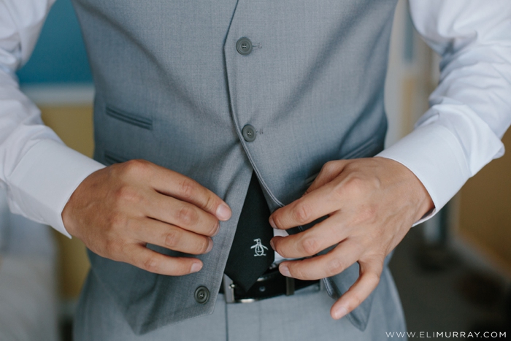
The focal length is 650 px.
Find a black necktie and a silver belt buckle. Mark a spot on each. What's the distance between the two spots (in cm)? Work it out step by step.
Black necktie: at (251, 239), depth ≈ 66.6 cm
Silver belt buckle: at (231, 287), depth ≈ 68.5 cm
Gap in the image plane ≈ 5.6 cm
Depth gap = 68.5 − 66.6 = 1.9 cm
Straight-line distance = √(gap in the image plane² + depth gap²) = √(5.6² + 1.9²) = 5.9 cm
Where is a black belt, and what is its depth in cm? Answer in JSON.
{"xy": [263, 288], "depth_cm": 69.2}
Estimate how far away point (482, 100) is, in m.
0.67
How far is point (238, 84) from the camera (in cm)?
63.4
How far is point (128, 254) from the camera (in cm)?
60.3
